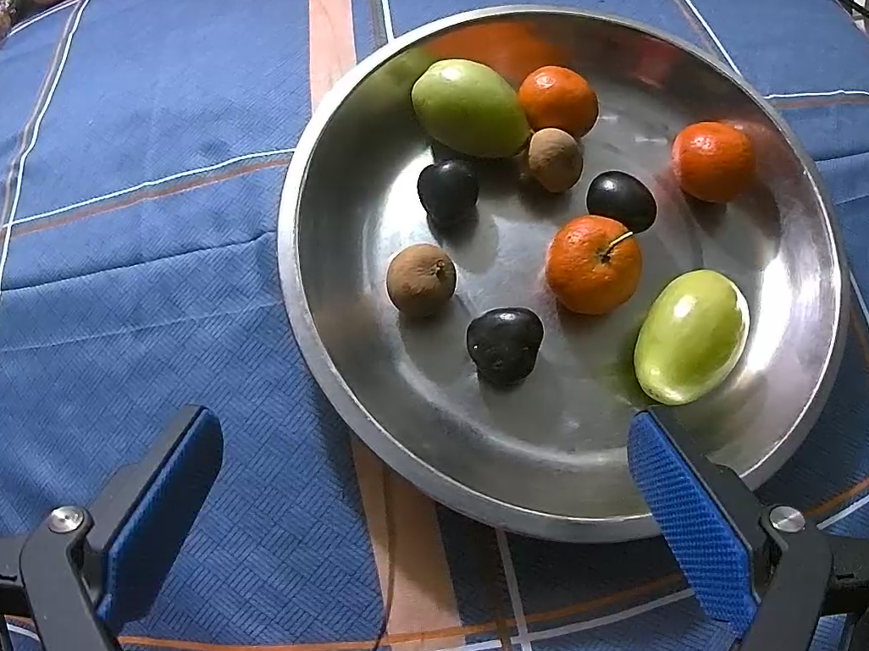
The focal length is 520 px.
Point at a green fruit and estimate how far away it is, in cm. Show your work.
Location: (467, 106)
Endpoints: (428, 68), (514, 154)
Apparent size = sqrt((514 - 428)^2 + (154 - 68)^2) = 122 px
Actual size: about 5.1 cm
Distance = focal length * actual size / apparent size = 520 * 5.1 / 122 = 21.7 cm
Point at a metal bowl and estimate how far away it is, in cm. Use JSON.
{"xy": [534, 458], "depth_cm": 17.1}
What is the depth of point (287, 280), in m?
0.173
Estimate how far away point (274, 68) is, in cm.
26.1
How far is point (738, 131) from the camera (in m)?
0.192
